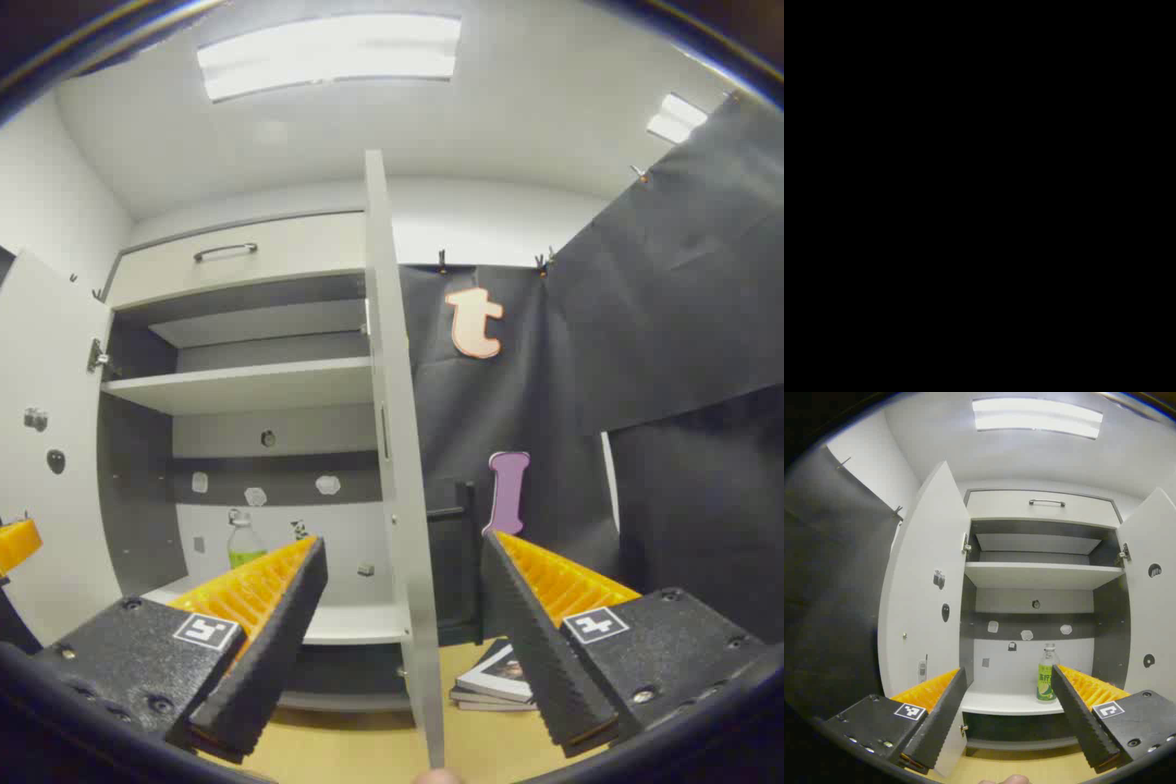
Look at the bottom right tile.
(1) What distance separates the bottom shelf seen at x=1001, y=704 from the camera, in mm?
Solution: 392 millimeters.
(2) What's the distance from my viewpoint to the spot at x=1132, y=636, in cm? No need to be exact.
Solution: The spot at x=1132, y=636 sits about 31 centimeters away.
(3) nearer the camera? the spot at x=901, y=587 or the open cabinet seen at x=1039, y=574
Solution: The nearer one is the spot at x=901, y=587.
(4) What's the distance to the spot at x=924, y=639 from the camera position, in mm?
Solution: The spot at x=924, y=639 sits about 243 millimeters away.
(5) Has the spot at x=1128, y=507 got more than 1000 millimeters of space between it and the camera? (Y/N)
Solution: Y
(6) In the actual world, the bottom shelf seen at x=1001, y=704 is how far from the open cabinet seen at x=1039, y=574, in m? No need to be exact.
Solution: approx 0.45 meters
